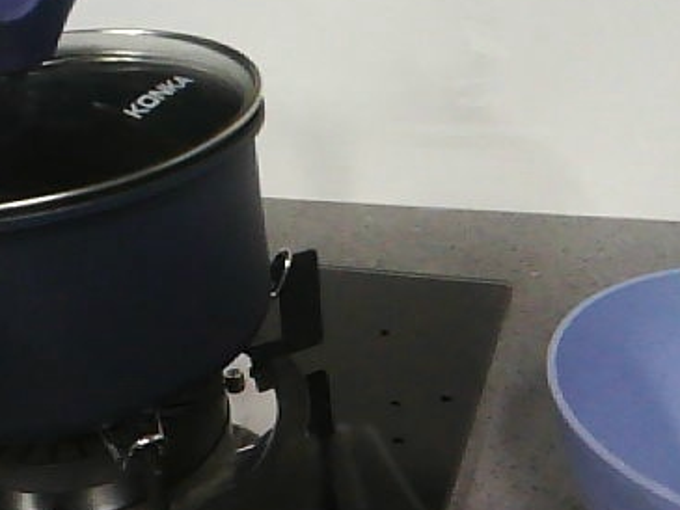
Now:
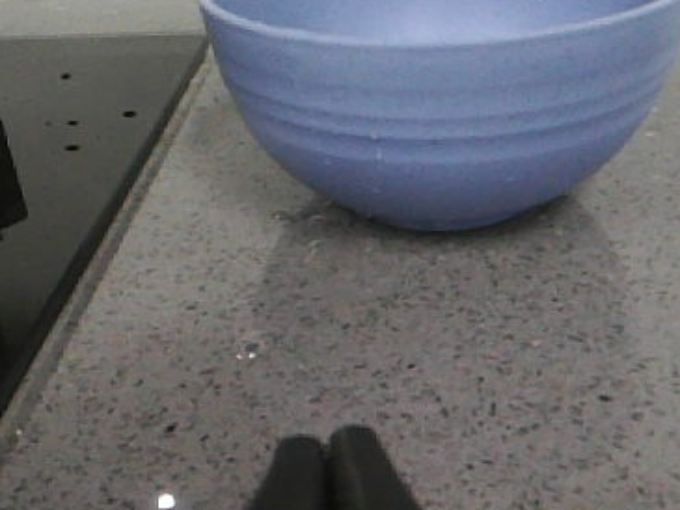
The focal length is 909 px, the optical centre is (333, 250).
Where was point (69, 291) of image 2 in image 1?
out of view
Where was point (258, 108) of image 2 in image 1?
out of view
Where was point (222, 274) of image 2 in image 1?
out of view
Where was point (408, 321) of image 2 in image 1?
out of view
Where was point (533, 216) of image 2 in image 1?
out of view
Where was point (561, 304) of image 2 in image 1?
out of view
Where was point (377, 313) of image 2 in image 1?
out of view
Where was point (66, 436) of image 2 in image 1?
out of view
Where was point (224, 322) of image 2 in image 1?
out of view
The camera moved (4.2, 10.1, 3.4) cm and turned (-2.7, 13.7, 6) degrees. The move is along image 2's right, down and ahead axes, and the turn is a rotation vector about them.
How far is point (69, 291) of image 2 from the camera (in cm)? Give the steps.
In image 1: out of view, so can't triangulate
Depth by eye ≈ 26.9 cm
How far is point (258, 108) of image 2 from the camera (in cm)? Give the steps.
In image 1: out of view, so can't triangulate
Depth by eye ≈ 26.1 cm
